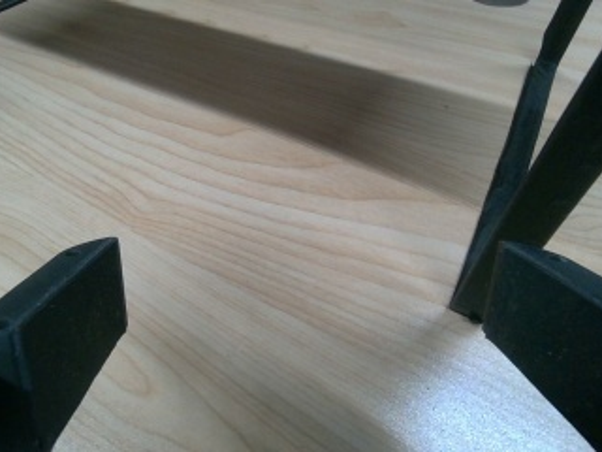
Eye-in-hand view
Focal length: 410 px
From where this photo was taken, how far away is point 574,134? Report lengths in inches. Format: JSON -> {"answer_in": 2.7}
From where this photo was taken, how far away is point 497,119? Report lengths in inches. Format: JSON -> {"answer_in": 7.2}
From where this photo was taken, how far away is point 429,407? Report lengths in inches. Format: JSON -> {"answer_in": 4.1}
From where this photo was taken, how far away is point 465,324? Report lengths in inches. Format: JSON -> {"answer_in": 4.7}
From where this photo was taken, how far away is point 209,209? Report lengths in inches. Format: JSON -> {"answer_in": 5.7}
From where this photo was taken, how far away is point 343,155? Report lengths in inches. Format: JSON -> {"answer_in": 6.5}
